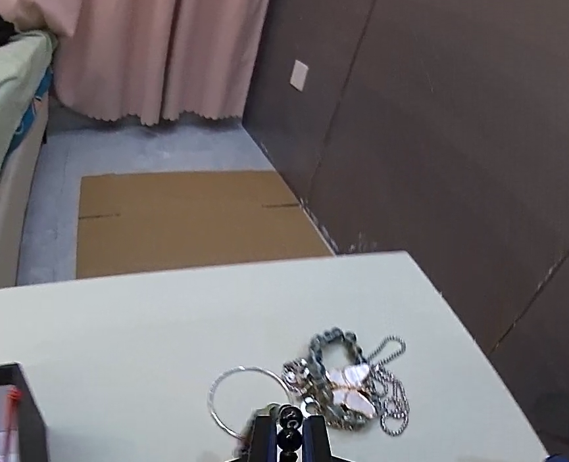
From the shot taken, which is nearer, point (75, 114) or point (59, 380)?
point (59, 380)

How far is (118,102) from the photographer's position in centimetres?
143.1

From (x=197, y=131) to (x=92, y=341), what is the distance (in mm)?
1505

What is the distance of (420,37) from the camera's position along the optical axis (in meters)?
0.792

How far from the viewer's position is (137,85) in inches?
55.11

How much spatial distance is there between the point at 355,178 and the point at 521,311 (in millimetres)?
556

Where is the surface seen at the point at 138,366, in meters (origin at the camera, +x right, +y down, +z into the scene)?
(-0.087, 0.077, 0.219)

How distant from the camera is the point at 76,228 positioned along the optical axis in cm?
98.2

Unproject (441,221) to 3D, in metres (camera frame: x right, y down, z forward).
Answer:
(0.312, -0.030, 0.774)

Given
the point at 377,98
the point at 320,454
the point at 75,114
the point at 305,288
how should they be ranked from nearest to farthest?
the point at 320,454 → the point at 305,288 → the point at 377,98 → the point at 75,114

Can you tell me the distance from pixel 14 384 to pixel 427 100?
2.774ft

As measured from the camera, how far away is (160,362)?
225mm

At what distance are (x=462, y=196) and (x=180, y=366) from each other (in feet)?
2.146

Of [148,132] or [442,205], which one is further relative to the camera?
[148,132]

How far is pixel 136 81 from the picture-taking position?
1.389 metres

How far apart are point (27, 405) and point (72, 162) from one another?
4.313 ft

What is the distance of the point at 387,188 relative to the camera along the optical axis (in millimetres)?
921

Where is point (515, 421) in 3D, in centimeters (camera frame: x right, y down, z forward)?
(17.3, 13.1, 23.9)

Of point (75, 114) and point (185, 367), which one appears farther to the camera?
point (75, 114)

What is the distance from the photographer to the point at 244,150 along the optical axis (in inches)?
61.09

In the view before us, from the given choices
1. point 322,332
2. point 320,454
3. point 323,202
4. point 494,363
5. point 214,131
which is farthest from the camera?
point 214,131

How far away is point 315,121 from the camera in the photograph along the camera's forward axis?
3.952 ft

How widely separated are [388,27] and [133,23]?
899 millimetres
